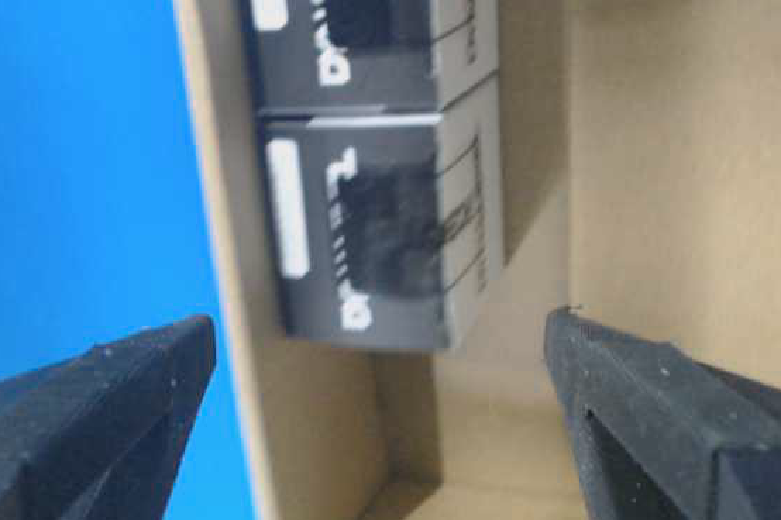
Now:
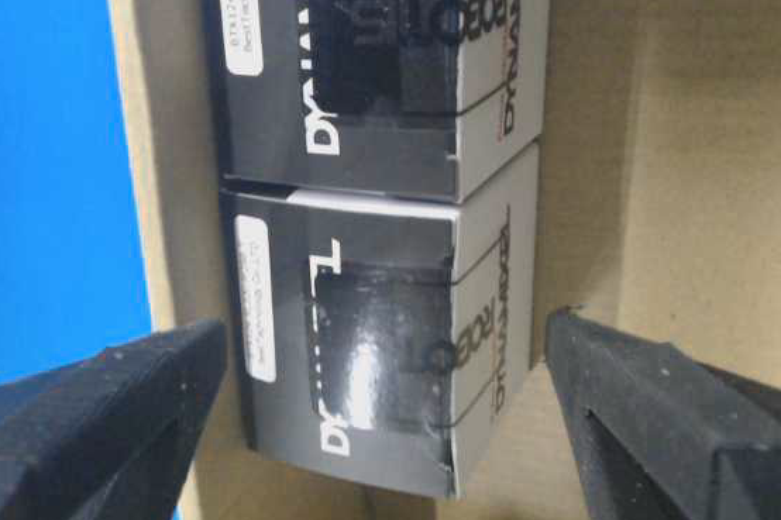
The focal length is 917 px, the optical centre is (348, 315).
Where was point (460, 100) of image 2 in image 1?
[435, 30]
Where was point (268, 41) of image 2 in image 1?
[289, 0]
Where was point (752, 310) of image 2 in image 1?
[672, 194]
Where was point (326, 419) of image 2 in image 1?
[347, 299]
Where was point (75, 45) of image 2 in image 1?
[112, 34]
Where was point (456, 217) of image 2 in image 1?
[438, 122]
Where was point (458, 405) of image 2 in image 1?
[450, 275]
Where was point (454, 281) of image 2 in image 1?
[440, 172]
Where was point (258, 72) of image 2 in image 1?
[281, 26]
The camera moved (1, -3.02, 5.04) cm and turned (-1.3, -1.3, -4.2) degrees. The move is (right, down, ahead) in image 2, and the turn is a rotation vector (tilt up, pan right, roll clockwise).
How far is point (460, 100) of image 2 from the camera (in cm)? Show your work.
Match in image 1: (435, 30)
Lens distortion: small
With the camera's turn undone = (435, 30) rotated by (1.3, 1.3, 4.2) degrees = (478, 14)
Parallax in y = 14 − 100 = -86 px
Pixels from centre = 14 − 315 = -301 px
Depth = (focal length × move down − pixels from centre × move ahead) / parallax = (917 × (-3.02) − (-301) × 5.04) / (-86) = (-2769.34 − (-1517.04)) / (-86) = -1252.3 / (-86) = 14.6 cm
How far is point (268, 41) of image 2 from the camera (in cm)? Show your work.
Match in image 1: (289, 0)
Lens distortion: small
With the camera's turn undone = (289, 0) rotated by (1.3, 1.3, 4.2) degrees = (334, -26)
Parallax in y = -26 − 41 = -67 px
Pixels from centre = -26 − 315 = -341 px
Depth = (focal length × move down − pixels from centre × move ahead) / parallax = (917 × (-3.02) − (-341) × 5.04) / (-67) = (-2769.34 − (-1718.64)) / (-67) = -1050.7 / (-67) = 15.7 cm
